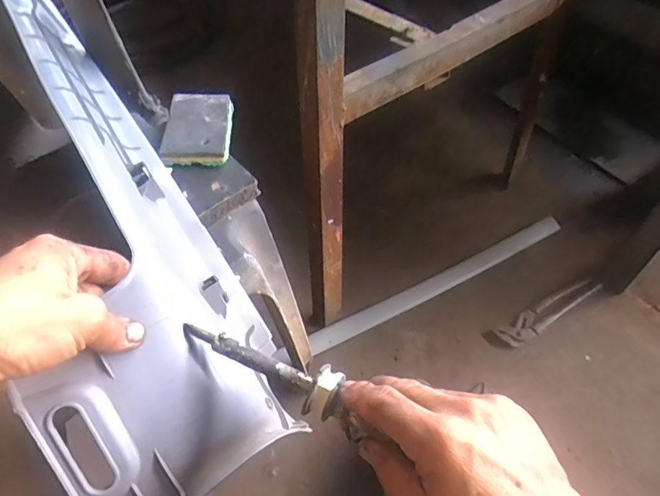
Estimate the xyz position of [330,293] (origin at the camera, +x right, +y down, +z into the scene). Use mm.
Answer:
(1, 78, 783)

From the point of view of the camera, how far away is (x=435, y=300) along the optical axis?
0.858m

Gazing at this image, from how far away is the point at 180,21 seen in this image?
148.2 centimetres

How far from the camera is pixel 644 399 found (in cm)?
75.1

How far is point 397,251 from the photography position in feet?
3.224

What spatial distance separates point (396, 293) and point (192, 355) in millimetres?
682

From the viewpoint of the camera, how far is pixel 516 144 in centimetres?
97.4

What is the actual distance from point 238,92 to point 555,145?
1.020 metres

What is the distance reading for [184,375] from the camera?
0.306 m

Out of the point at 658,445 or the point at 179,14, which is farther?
the point at 179,14

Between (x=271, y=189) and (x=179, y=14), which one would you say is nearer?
(x=179, y=14)

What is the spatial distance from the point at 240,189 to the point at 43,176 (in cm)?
28.7

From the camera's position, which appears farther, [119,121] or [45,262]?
[119,121]

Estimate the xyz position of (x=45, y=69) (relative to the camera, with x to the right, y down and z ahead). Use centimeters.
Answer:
(-27.0, -16.9, 43.6)

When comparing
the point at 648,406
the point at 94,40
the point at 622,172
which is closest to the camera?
the point at 94,40

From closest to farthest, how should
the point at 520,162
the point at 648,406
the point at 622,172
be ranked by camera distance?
1. the point at 648,406
2. the point at 520,162
3. the point at 622,172

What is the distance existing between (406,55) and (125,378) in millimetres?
512

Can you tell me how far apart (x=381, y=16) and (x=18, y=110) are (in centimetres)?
50.0

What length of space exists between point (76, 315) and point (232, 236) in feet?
0.761

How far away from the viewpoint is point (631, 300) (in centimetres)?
85.6

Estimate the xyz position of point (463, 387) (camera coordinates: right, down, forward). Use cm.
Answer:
(22.3, 23.3, 76.7)

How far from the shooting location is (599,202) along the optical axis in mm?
932

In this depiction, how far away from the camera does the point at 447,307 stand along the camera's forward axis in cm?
84.9
